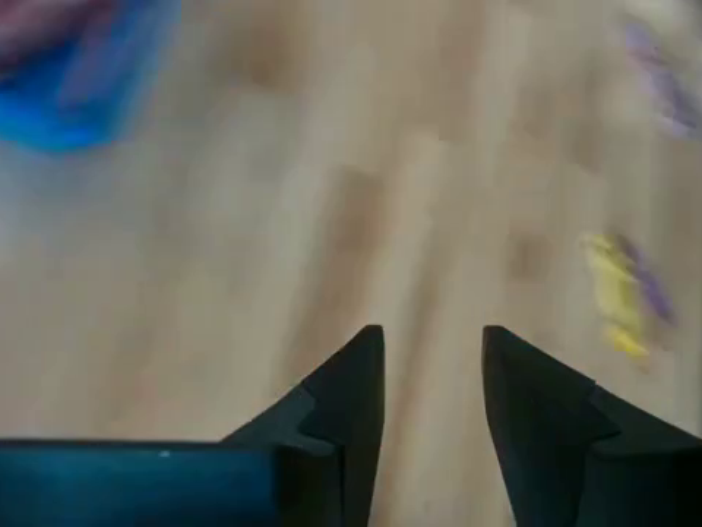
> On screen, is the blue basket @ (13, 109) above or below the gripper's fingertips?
Above
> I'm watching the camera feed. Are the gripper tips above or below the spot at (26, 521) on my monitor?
Above
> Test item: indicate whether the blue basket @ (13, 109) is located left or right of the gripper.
Left
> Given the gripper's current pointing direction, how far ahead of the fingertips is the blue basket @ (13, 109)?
11.3 cm
